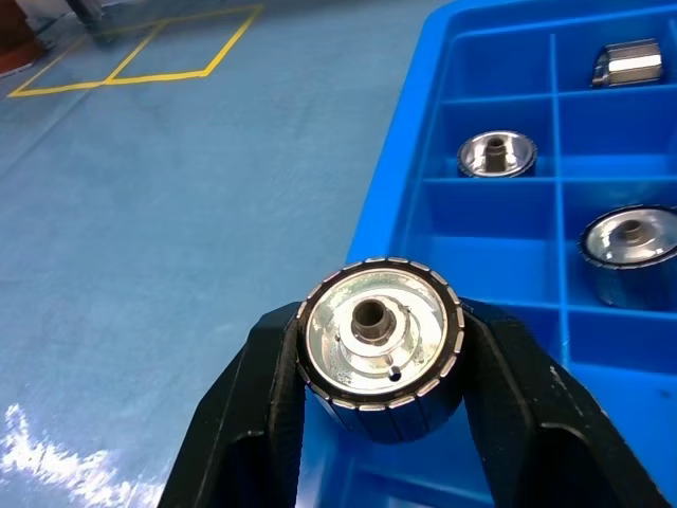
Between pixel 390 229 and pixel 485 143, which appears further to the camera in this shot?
pixel 485 143

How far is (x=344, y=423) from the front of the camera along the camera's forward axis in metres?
0.087

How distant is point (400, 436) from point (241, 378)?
0.121 feet

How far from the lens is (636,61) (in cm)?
19.8

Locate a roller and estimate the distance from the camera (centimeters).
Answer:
(380, 348), 8.3 centimeters

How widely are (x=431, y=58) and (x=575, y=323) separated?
141 millimetres

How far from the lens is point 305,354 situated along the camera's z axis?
86 millimetres

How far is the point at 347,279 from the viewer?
0.097 meters

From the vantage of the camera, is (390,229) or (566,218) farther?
(566,218)

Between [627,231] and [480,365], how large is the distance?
0.119m

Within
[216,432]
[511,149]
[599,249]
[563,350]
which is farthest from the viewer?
[511,149]

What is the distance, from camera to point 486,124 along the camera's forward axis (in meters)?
0.211

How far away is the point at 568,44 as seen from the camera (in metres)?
0.216

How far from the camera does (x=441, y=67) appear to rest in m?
0.209

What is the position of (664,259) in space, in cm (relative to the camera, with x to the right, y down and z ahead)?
(11.8, 0.1, 14.8)

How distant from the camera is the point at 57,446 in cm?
20.6

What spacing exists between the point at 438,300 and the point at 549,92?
0.183 m

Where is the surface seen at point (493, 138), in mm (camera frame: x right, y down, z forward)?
(75, -57, 200)
